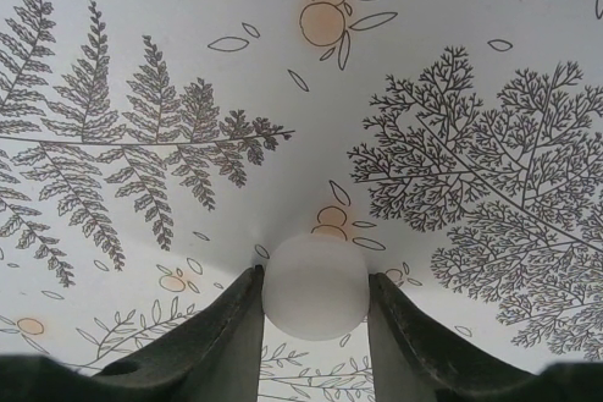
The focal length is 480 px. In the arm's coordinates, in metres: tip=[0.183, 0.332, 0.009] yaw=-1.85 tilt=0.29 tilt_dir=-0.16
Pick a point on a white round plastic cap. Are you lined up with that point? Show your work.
White round plastic cap: at (315, 286)
Spot straight below the gripper: (316, 279)
Offset right in the picture: about 0.000 m
Offset up in the picture: about 0.006 m
Picture right, in the arm's axes = (cos(yaw), sin(yaw)) = (cos(-1.85), sin(-1.85)) = (-0.276, -0.961)
Picture up, in the arm's axes = (-sin(yaw), cos(yaw)) = (0.961, -0.276)
Move = offset right * picture right + offset up * picture up = 0.000 * (-0.276, -0.961) + 0.006 * (0.961, -0.276) = (0.006, -0.002) m
Target = tip + move = (0.183, 0.332) + (0.006, -0.002) = (0.189, 0.330) m
Length of the move = sqrt(0.006^2 + (-0.002)^2) = 0.006 m
Lined up (within 0.02 m)? 0.006 < 0.02, so yes
